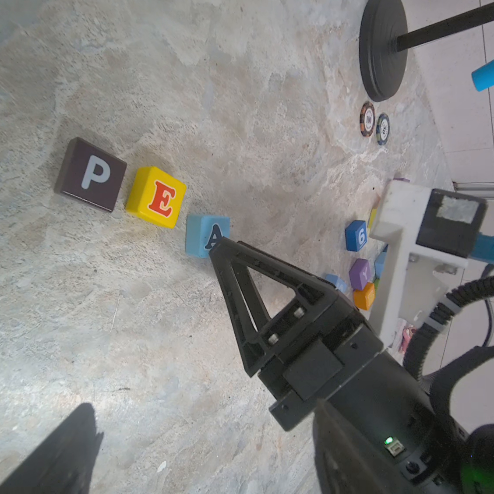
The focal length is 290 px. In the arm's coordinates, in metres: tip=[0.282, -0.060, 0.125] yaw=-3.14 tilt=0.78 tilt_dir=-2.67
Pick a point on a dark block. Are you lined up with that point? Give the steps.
Dark block: pixel (92, 173)
Going straight down, the gripper lands at: (85, 311)
Error right in the picture ≈ 0.003 m
Error up in the picture ≈ 0.077 m
Picture right, in the arm's axes = (cos(yaw), sin(yaw)) = (cos(-3.14), sin(-3.14)) = (-1.000, -0.002)
Picture up, in the arm's axes = (-sin(yaw), cos(yaw)) = (0.002, -1.000)
Move = error right * picture right + error up * picture up = 0.003 * (-1.000, -0.002) + 0.077 * (0.002, -1.000) = (-0.003, -0.077) m
Goal = tip + move = (0.282, -0.060) + (-0.003, -0.077) = (0.279, -0.137) m
Length of the move = sqrt((-0.003)^2 + (-0.077)^2) = 0.077 m
Lined up (within 0.02 m)? 0.077 >= 0.02, so no
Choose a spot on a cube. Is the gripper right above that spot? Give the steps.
Cube: pixel (357, 230)
Going straight down, the gripper lands at: (85, 311)
Error right in the picture ≈ 0.338 m
Error up in the picture ≈ 0.025 m
Picture right, in the arm's axes = (cos(yaw), sin(yaw)) = (cos(-3.14), sin(-3.14)) = (-1.000, -0.002)
Picture up, in the arm's axes = (-sin(yaw), cos(yaw)) = (0.002, -1.000)
Move = error right * picture right + error up * picture up = 0.338 * (-1.000, -0.002) + 0.025 * (0.002, -1.000) = (-0.338, -0.026) m
Goal = tip + move = (0.282, -0.060) + (-0.338, -0.026) = (-0.056, -0.086) m
Length of the move = sqrt((-0.338)^2 + (-0.026)^2) = 0.339 m
Lined up (within 0.02 m)? 0.339 >= 0.02, so no
